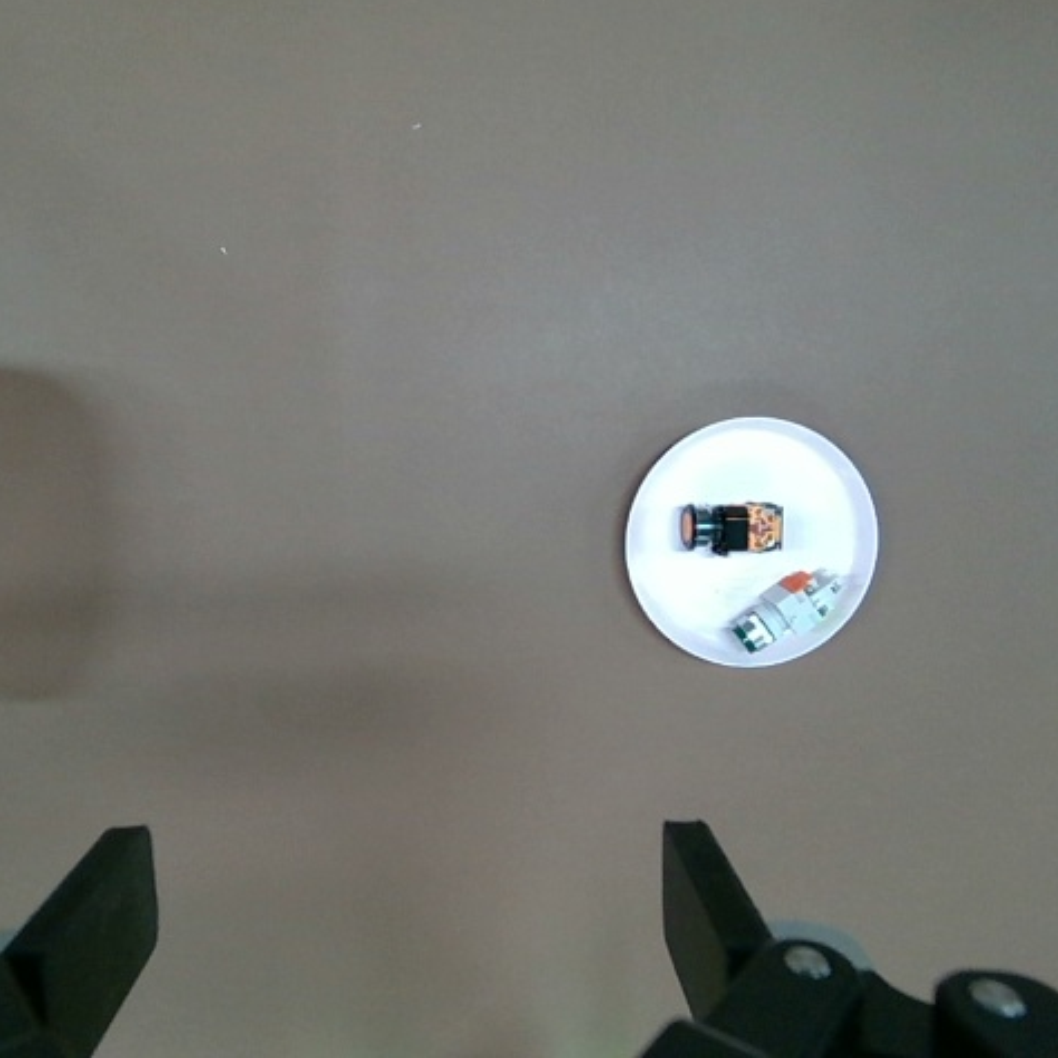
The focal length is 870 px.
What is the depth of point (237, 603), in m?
0.663
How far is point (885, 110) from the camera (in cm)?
61.7
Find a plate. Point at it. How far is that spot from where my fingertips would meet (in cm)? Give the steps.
Where the fingertips would meet: pixel (408, 840), depth ≈ 16.4 cm
Plate: pixel (739, 460), depth ≈ 64.1 cm
Forward = object depth − fingertip depth = 64.1 − 16.4 = 47.7 cm
Right of the fingertips ≈ 21.5 cm
Down from the fingertips ≈ -10.8 cm
Straight-line distance = √(forward² + right² + down²) = √(47.7² + 21.5² + (-10.8)²) = 53.4 cm
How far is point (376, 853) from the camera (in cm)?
68.1
